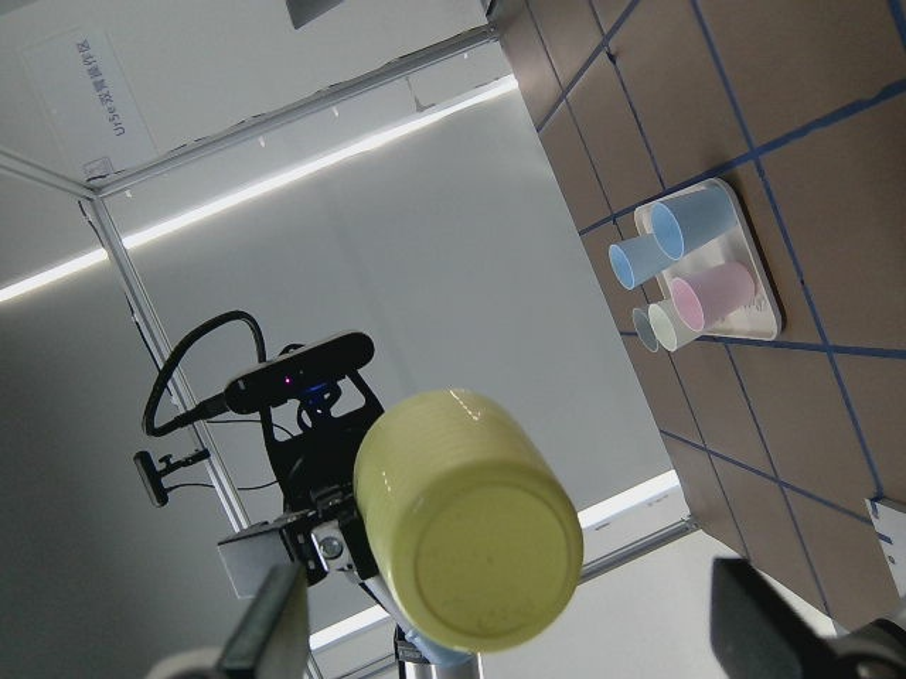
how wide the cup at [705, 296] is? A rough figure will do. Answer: 6 centimetres
